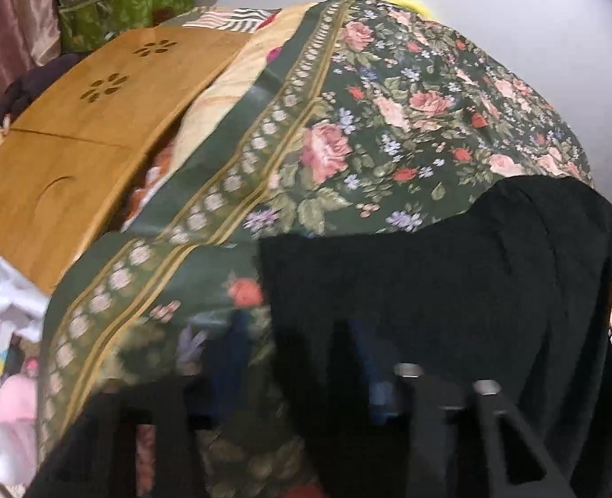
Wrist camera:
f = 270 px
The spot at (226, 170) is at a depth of 18.2cm.
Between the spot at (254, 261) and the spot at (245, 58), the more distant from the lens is the spot at (245, 58).
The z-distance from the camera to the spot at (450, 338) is 11.5cm.
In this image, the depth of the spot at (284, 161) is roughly 21.7cm.
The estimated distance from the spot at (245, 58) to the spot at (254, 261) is 30.3cm.
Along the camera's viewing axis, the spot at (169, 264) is 13.7cm out.
